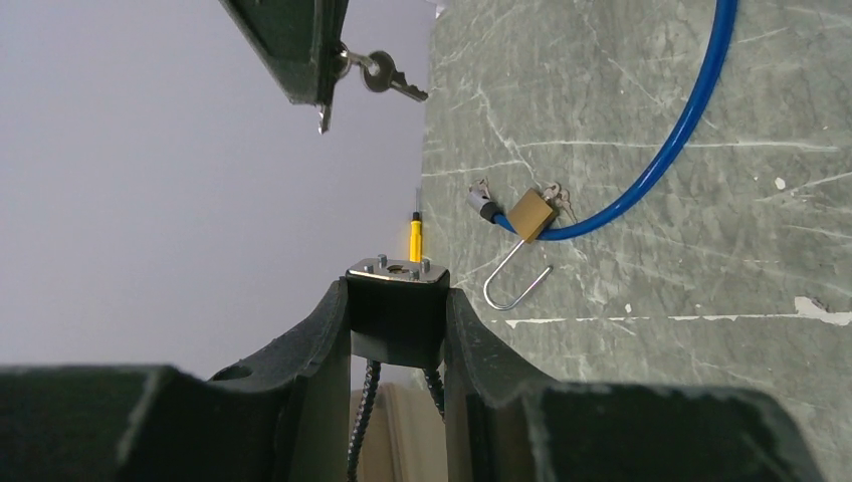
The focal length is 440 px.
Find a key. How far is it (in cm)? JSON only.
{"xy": [383, 77], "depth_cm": 16.2}
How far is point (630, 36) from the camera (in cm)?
40.7
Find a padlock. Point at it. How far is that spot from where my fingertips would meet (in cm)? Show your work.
Where the fingertips would meet: pixel (407, 294), depth ≈ 14.9 cm
Padlock: pixel (534, 213), depth ≈ 47.5 cm
Ahead = object depth - fingertip depth = 47.5 - 14.9 = 32.6 cm
Right of the fingertips ≈ 12.5 cm
Down from the fingertips ≈ -5.1 cm
Total distance = √(ahead² + right² + down²) = √(32.6² + 12.5² + (-5.1)²) = 35.3 cm
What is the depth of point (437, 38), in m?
0.844
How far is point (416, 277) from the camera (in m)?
0.137
